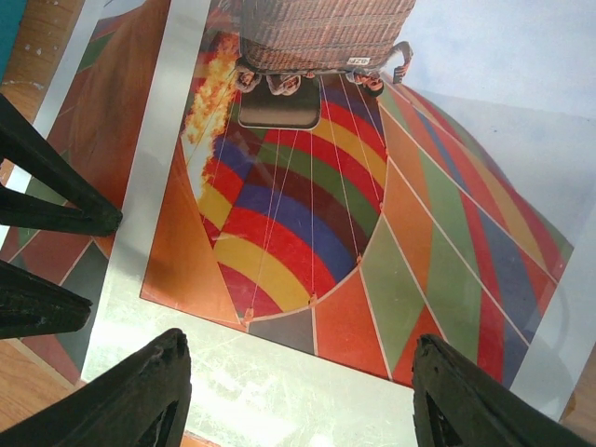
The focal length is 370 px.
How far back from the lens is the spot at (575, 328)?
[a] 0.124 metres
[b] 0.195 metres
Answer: [a]
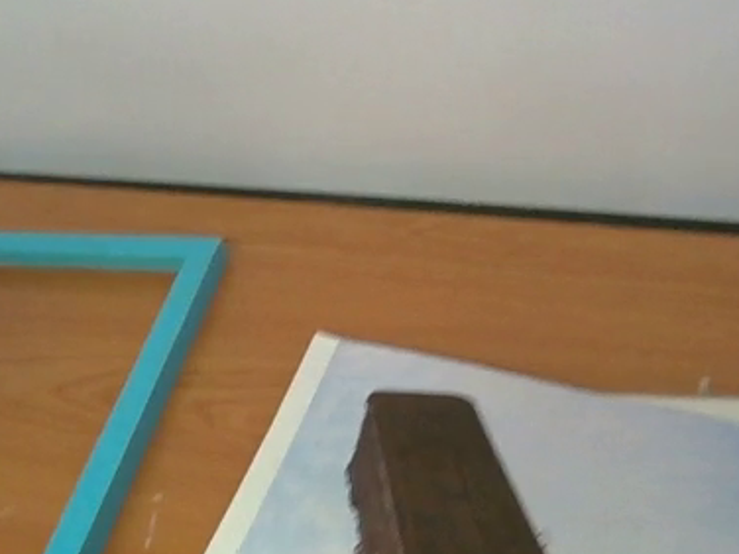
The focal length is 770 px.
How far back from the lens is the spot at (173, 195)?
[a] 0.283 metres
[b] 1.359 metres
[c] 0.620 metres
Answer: [c]
